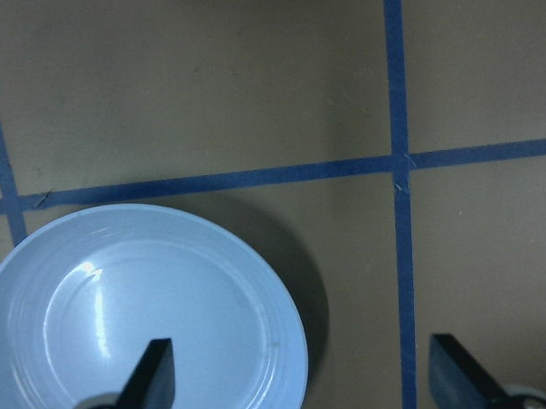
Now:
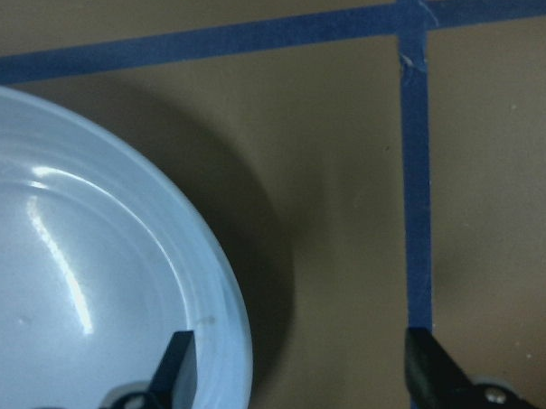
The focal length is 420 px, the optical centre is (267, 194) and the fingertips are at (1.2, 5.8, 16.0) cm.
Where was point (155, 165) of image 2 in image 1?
[249, 245]
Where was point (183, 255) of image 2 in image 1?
[262, 303]
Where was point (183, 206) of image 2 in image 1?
[266, 270]
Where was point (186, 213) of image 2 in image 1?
[268, 275]
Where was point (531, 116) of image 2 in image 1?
[471, 218]
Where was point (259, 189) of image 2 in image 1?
[310, 260]
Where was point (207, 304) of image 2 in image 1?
[275, 334]
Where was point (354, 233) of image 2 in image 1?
[367, 288]
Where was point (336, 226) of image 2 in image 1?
[356, 283]
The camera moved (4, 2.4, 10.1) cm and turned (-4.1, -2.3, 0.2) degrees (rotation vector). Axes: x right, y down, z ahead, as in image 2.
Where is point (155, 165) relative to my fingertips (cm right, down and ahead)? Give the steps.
Same point in image 1: (249, 245)
Lens distortion: small
Corrected for the turn = (249, 245) rotated by (4.1, 2.3, -0.2) degrees = (266, 215)
Disparity in x = 266 - 155 = 111 px
Pixels from centre = 266 - 267 = -1 px
Depth = (focal length × move right - pixels from centre × move ahead) / disparity = (420 × 4 - (-1) × 10.1) / 111 = (1680 - (-10.1)) / 111 = 1690.1 / 111 = 15.2 cm
Right of the camera = (x - centre x) × depth / focal length = (155 - 267) × 15.2 / 420 = -4.1 cm
Down from the camera = (y - centre y) × depth / focal length = (165 - 194) × 15.2 / 420 = -1.0 cm
Offset = (right, down, depth) - fingertips = (-4.1, -1.0, 15.2) - (1.2, 5.8, 16.0) = (-5.3, -6.8, -0.8) cm
Is that point where the fingertips would close? no
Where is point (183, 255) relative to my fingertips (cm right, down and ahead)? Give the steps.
Same point in image 1: (262, 303)
Lens distortion: small
Corrected for the turn = (262, 303) rotated by (4.1, 2.3, -0.2) degrees = (279, 271)
Disparity in x = 279 - 183 = 96 px
Pixels from centre = 279 - 267 = 12 px
Depth = (focal length × move right - pixels from centre × move ahead) / disparity = (420 × 4 - 12 × 10.1) / 96 = (1680 - 121.2) / 96 = 1558.8 / 96 = 16.2 cm
Right of the camera = (x - centre x) × depth / focal length = (183 - 267) × 16.2 / 420 = -3.2 cm
Down from the camera = (y - centre y) × depth / focal length = (255 - 194) × 16.2 / 420 = 2.4 cm
Offset = (right, down, depth) - fingertips = (-3.2, 2.4, 16.2) - (1.2, 5.8, 16.0) = (-4.4, -3.4, 0.2) cm
Is that point where the fingertips would close? no
